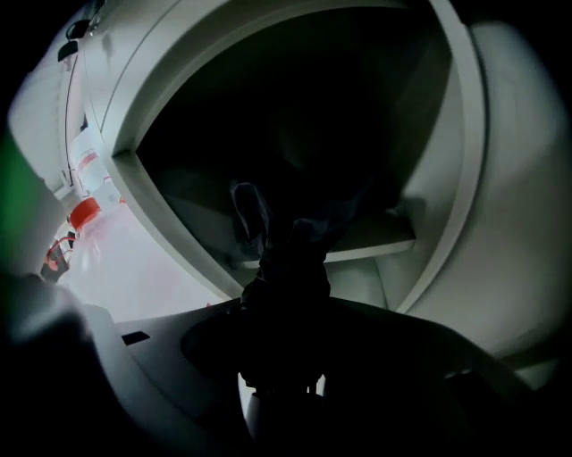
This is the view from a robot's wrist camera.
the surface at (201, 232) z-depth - 18.1 cm
